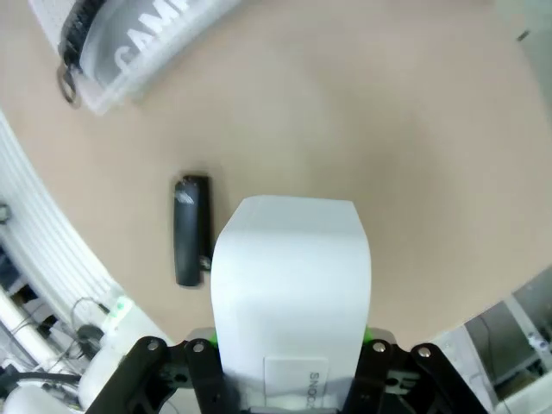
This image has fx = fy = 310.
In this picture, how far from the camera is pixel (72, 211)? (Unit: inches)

15.6 inches, roughly.

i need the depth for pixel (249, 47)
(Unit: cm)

Looks like 27.0 centimeters.

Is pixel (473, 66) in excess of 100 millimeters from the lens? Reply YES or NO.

YES

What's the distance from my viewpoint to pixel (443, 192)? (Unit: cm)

It's about 28.3 centimeters away.

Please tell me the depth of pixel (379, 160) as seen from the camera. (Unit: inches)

Estimated at 11.3 inches.

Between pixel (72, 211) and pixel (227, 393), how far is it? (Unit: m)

Straight line: 0.423 meters.

